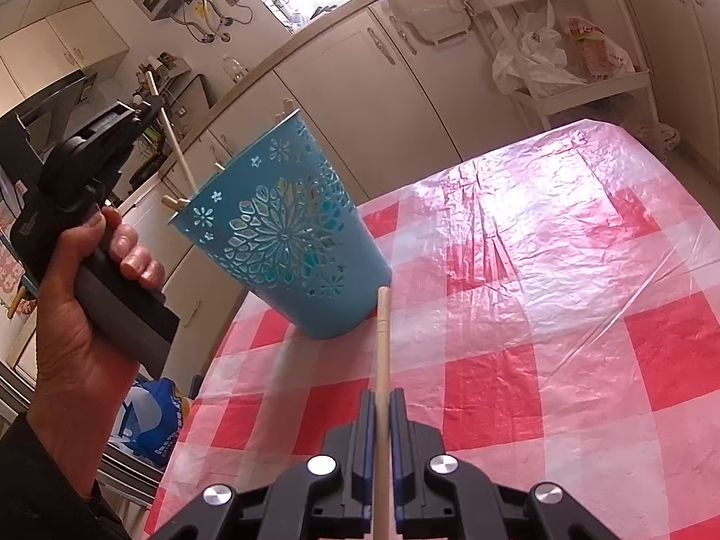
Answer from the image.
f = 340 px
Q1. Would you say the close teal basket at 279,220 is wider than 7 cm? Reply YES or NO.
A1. YES

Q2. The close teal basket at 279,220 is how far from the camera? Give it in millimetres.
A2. 197 mm

